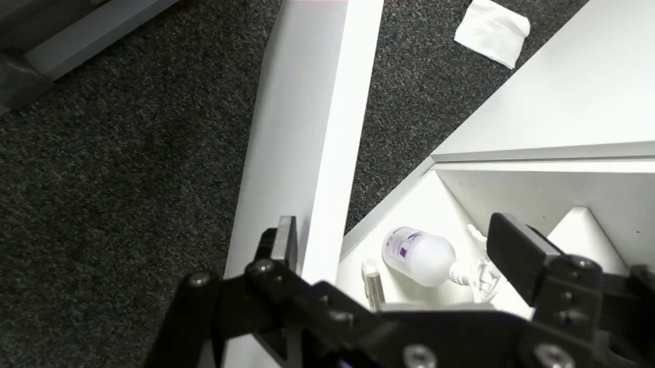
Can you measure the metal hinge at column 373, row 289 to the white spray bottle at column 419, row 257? 0.141 m
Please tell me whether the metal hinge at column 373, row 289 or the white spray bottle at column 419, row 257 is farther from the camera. The metal hinge
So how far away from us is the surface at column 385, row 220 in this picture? 0.684 m
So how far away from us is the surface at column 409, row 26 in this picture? 0.855 m
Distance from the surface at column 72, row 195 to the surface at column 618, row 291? 0.809 m
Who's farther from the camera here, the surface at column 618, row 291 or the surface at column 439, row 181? The surface at column 439, row 181
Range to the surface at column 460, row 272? 0.499 m
